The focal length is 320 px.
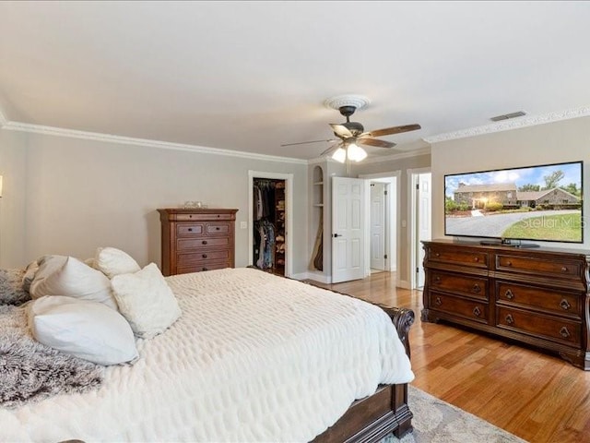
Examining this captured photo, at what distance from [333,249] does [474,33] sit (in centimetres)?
427

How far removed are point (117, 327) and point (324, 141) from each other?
11.7ft

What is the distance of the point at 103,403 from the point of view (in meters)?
1.07

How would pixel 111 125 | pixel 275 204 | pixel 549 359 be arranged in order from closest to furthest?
pixel 549 359 → pixel 111 125 → pixel 275 204

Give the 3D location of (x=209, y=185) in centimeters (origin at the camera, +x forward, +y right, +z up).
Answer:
(507, -136, 58)

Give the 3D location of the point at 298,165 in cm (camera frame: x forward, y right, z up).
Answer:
(611, 6, 107)

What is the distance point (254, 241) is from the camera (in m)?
6.32

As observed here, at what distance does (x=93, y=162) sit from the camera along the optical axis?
162 inches

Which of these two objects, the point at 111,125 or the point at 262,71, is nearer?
the point at 262,71

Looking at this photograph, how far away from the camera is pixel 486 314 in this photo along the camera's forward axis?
3.42m

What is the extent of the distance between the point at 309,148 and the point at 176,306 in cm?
373

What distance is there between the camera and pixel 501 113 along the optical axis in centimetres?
326

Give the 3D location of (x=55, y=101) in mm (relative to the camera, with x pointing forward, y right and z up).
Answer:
(2922, -2199, 1097)

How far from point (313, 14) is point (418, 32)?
631mm

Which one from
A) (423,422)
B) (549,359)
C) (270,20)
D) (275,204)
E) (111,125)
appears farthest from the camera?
(275,204)

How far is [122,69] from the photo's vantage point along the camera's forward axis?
2.27 m

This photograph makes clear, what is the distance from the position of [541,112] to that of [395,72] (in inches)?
78.1

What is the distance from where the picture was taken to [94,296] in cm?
153

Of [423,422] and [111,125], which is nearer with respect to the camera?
[423,422]

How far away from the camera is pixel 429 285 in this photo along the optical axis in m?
3.94

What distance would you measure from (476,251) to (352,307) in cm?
227

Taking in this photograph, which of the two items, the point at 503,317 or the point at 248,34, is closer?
the point at 248,34

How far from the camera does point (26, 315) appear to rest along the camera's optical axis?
1.53 meters
